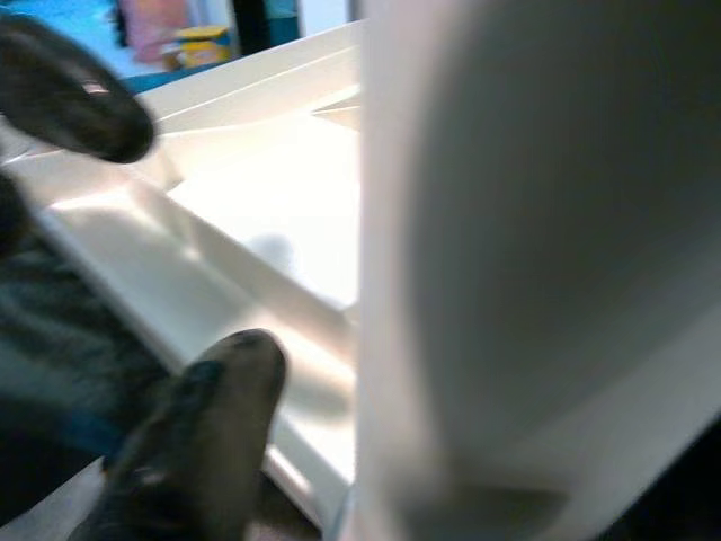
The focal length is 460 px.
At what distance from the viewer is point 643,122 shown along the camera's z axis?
4.3 centimetres

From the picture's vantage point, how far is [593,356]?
58 millimetres

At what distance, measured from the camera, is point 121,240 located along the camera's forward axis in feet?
0.697

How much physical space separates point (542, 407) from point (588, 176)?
0.030 metres

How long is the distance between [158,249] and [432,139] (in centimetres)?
18.2

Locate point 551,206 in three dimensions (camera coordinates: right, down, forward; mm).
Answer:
(22, -7, 52)

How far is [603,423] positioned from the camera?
0.206 ft

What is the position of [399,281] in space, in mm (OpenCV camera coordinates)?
(5, 2, 58)

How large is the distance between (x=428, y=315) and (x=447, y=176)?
16 mm

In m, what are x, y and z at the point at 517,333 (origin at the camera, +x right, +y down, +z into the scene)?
(0.020, 0.008, 0.057)

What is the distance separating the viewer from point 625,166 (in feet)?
0.156

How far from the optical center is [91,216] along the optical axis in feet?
0.752

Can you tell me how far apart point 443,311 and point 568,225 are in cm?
1.8

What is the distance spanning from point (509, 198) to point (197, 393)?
0.177 ft

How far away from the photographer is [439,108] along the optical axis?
0.051 meters

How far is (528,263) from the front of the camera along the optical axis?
0.182 feet

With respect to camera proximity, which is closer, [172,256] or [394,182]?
[394,182]

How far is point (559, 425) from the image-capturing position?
0.201ft

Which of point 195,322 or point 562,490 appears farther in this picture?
point 195,322

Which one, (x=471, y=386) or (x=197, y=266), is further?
(x=197, y=266)
